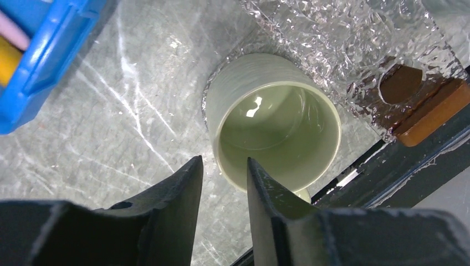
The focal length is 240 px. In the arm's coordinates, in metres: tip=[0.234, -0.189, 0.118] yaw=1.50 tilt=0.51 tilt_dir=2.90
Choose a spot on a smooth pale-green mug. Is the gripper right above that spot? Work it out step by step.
Smooth pale-green mug: pixel (275, 123)
Spot straight below the gripper: (223, 151)
Error right in the picture ≈ 0.055 m
Error up in the picture ≈ -0.006 m, after correcting for the viewing angle (in raw pixels, the point is above the landing spot)
Picture right, in the arm's axes = (cos(yaw), sin(yaw)) = (cos(1.50), sin(1.50)) = (0.071, 0.997)
Picture up, in the arm's axes = (-sin(yaw), cos(yaw)) = (-0.997, 0.071)
Move = error right · picture right + error up · picture up = 0.055 · (0.071, 0.997) + (-0.006) · (-0.997, 0.071) = (0.010, 0.054) m
Target = tip + move = (0.234, -0.189) + (0.010, 0.054) = (0.244, -0.135) m
Distance to move = √(0.010² + 0.054²) = 0.055 m
Lined up (within 0.02 m)? 0.055 ≥ 0.02, so no
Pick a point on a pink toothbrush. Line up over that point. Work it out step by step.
Pink toothbrush: pixel (12, 32)
Spot straight below the gripper: (223, 151)
Error right in the picture ≈ -0.164 m
Error up in the picture ≈ 0.074 m
Picture right, in the arm's axes = (cos(yaw), sin(yaw)) = (cos(1.50), sin(1.50)) = (0.071, 0.997)
Picture up, in the arm's axes = (-sin(yaw), cos(yaw)) = (-0.997, 0.071)
Move = error right · picture right + error up · picture up = -0.164 · (0.071, 0.997) + 0.074 · (-0.997, 0.071) = (-0.085, -0.158) m
Target = tip + move = (0.234, -0.189) + (-0.085, -0.158) = (0.149, -0.347) m
Distance to move = √((-0.085)² + (-0.158)²) = 0.179 m
Lined up to begin with (within 0.02 m)? 0.179 ≥ 0.02, so no
